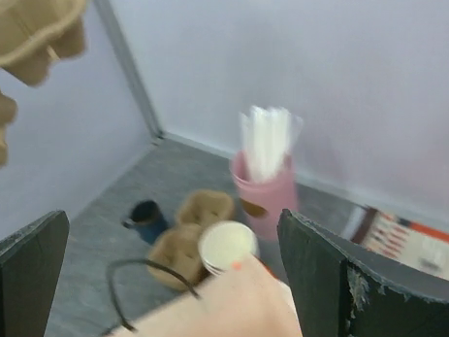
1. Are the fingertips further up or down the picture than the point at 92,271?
In the picture, the fingertips appear further up.
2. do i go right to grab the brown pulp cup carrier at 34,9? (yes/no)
no
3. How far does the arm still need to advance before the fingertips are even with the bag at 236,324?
It's 1.8 inches.
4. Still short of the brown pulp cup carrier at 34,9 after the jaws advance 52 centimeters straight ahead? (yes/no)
no
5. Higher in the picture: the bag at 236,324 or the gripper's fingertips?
In the picture, the gripper's fingertips appear higher than the bag at 236,324.
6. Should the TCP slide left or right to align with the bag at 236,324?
Right, judging by the image.
